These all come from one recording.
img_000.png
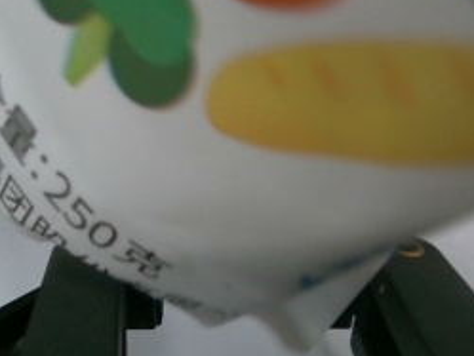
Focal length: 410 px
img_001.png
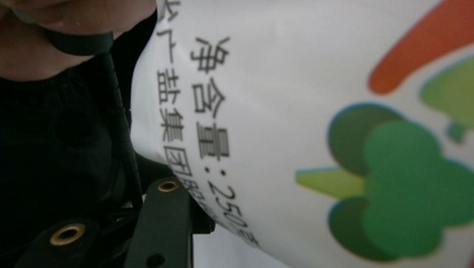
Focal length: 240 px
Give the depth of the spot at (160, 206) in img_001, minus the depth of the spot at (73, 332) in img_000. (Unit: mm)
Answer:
28 millimetres
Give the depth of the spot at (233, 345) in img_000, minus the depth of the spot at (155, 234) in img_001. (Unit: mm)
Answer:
51 millimetres
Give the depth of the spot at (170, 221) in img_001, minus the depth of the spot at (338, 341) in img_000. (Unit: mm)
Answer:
-34 millimetres
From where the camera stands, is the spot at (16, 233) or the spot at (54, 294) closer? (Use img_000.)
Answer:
The spot at (54, 294)
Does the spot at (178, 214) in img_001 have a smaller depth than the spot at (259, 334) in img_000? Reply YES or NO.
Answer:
YES
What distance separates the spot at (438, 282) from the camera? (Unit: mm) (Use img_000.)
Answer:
About 72 millimetres
